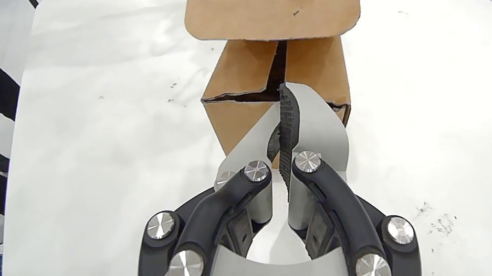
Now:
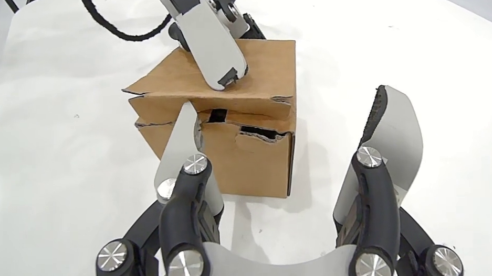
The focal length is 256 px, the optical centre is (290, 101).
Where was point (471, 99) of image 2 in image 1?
[480, 83]
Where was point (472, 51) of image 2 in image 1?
[482, 36]
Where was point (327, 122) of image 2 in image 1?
hidden
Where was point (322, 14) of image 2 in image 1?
hidden
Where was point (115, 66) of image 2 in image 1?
[134, 52]
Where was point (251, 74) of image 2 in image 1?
moved
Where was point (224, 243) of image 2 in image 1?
hidden
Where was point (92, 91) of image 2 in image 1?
[113, 75]
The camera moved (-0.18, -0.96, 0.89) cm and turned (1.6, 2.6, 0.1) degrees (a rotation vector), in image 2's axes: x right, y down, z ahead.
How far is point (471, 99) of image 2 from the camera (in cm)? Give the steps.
Same point in image 1: (480, 83)
Lens distortion: too large to triangulate
Estimated depth ~ 24.8 cm
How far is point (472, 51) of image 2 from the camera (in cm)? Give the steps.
Same point in image 1: (482, 36)
Lens distortion: too large to triangulate
Estimated depth ~ 29.7 cm
